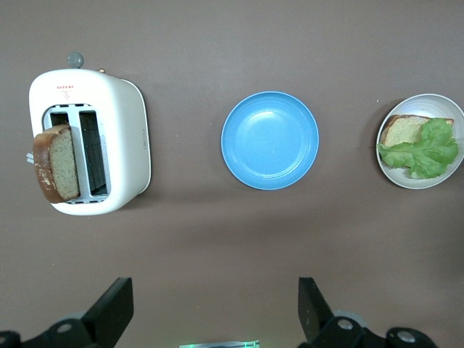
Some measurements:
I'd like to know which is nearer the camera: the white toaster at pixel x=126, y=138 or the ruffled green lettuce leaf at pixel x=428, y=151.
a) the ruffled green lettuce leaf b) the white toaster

b

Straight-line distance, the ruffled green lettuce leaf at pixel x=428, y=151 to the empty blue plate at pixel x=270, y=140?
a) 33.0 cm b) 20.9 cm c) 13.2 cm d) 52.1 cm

a

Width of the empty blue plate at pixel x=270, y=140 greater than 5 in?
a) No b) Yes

b

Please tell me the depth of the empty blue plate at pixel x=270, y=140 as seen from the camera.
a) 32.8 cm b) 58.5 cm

b

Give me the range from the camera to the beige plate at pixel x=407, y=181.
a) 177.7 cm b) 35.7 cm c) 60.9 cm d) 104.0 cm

c

